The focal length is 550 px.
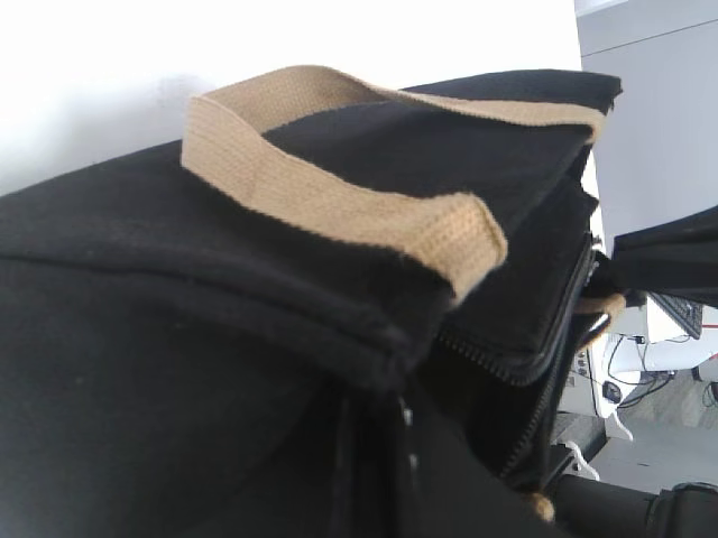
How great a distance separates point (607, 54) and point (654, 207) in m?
0.358

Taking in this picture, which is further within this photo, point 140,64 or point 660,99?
point 660,99

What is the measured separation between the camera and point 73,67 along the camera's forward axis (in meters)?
0.249

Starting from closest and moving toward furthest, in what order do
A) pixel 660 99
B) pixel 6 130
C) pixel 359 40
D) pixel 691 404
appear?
1. pixel 6 130
2. pixel 359 40
3. pixel 660 99
4. pixel 691 404

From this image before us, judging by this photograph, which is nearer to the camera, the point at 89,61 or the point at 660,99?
the point at 89,61

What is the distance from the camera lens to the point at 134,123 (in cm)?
26.9

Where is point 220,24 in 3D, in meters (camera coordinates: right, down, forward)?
(-0.077, -0.125, 0.302)

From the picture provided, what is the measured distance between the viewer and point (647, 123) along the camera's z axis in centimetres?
120.8

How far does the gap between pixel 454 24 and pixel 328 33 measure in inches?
6.16

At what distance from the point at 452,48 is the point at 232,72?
23.0 cm

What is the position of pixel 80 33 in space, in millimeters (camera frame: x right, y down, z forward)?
(-127, -100, 251)

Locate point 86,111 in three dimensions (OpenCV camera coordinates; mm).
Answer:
(-126, -65, 253)

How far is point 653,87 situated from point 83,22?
121.5 centimetres

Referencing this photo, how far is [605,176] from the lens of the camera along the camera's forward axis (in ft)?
4.267

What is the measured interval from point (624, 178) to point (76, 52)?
126.2 cm

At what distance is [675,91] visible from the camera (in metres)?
1.159

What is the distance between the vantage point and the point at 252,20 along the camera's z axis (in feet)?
1.042

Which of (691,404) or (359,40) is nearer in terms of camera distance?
(359,40)

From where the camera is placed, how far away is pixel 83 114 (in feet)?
0.829

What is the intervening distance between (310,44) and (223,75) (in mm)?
72

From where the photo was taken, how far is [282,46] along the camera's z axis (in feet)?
1.092

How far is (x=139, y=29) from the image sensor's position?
27.0 centimetres

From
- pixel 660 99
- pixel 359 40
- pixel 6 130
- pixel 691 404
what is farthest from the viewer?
pixel 691 404
